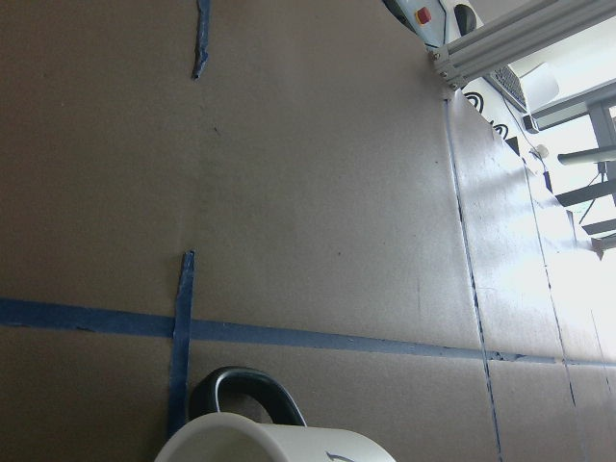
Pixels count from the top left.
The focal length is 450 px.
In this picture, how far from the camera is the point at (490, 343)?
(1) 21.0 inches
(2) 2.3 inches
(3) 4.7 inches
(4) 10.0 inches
(1) 21.0 inches
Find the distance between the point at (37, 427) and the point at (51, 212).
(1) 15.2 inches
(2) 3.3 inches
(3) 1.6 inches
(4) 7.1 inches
(2) 3.3 inches
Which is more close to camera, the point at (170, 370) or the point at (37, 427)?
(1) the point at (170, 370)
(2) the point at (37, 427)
(2) the point at (37, 427)
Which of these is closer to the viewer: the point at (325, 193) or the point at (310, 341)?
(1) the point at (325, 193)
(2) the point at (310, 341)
(2) the point at (310, 341)
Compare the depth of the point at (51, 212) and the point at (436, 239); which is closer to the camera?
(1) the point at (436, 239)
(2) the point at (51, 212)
(2) the point at (51, 212)
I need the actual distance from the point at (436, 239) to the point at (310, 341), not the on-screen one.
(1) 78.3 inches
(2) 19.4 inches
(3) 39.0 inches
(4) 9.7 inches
(4) 9.7 inches
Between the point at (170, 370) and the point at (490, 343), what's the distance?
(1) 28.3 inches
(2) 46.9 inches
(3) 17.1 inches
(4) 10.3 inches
(3) 17.1 inches
